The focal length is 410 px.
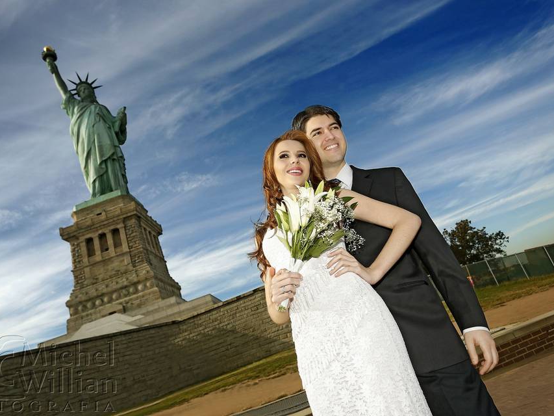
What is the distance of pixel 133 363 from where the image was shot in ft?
58.7

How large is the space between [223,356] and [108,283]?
36.3 feet

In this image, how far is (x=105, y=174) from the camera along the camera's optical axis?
31.5m

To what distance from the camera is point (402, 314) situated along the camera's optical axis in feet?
7.46

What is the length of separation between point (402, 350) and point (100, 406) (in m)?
17.8

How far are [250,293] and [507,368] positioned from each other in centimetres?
1480

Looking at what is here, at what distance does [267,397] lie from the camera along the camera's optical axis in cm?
1077

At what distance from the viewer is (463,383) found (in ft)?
6.87

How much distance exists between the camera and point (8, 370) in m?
14.7

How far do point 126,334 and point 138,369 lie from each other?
5.29ft

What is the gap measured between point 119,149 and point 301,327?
34.0 m

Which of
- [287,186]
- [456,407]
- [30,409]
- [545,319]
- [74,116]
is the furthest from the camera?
[74,116]

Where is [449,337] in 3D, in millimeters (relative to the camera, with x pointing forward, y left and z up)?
(2194, -921, -692)

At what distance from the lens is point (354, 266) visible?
2212 mm

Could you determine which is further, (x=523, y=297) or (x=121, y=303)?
(x=121, y=303)

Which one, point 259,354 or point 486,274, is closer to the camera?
point 259,354

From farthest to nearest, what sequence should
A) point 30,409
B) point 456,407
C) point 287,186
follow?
point 30,409 > point 287,186 > point 456,407

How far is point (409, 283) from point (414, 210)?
1.47 feet

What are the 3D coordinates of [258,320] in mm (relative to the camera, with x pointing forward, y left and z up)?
(20203, 909, -5566)

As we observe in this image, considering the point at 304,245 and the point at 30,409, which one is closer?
the point at 304,245

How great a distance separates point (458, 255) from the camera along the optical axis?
150 feet

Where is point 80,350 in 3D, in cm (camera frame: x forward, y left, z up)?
(1658, 808, -587)

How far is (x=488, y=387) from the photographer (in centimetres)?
630
